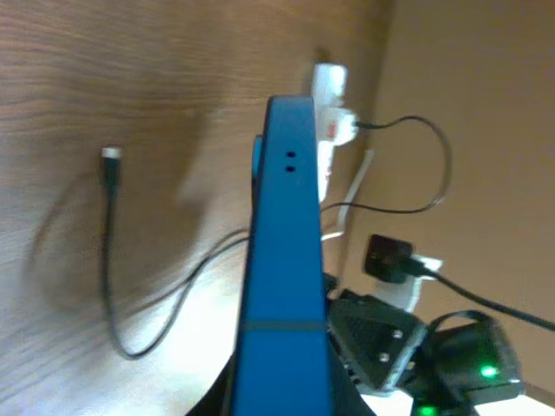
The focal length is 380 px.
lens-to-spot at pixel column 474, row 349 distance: 33.4 centimetres
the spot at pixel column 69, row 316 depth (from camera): 25.8 centimetres
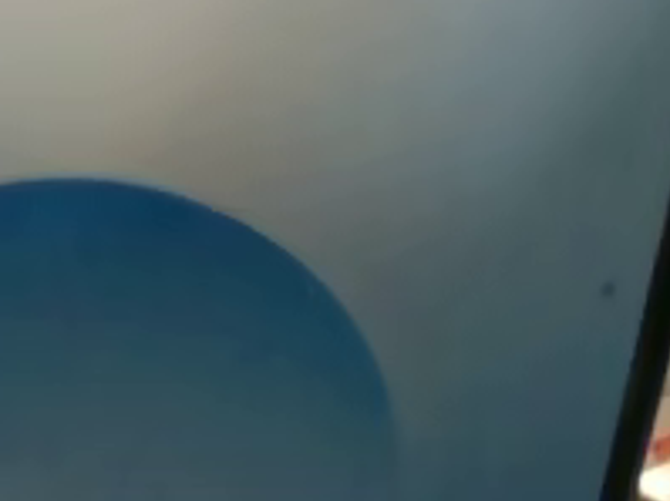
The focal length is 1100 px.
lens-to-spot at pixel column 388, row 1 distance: 6.7 centimetres
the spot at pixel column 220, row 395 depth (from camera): 7.2 centimetres
